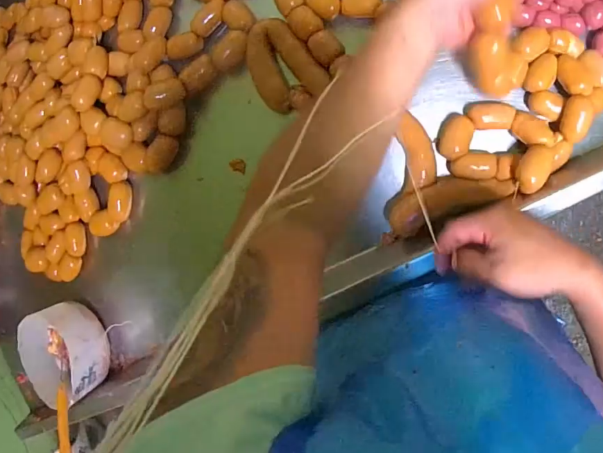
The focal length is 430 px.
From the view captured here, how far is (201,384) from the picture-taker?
19.8cm

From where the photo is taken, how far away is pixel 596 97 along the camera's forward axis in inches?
16.17

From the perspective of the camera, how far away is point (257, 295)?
0.835 ft

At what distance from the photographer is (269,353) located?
223mm

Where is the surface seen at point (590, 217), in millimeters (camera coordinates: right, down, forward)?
(907, -30, 1129)

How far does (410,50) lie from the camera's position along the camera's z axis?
0.348 meters

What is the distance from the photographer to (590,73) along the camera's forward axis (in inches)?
16.24

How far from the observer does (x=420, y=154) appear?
0.494 m

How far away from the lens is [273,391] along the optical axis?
199 mm

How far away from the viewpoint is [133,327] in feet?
2.092
